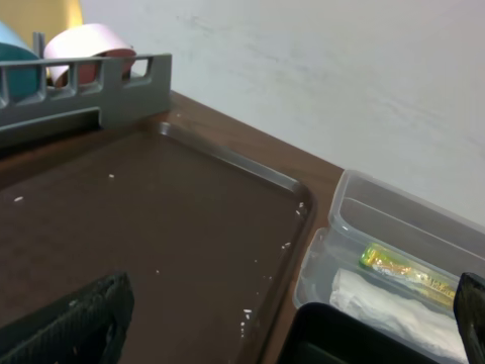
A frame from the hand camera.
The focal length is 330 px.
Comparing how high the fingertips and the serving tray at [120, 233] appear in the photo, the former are lower.
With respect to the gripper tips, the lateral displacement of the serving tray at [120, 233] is 6.4 inches to the left.
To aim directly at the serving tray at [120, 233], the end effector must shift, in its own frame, down.
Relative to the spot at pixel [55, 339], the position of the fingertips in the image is higher.
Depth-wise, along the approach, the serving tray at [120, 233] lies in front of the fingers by 7.5 inches.
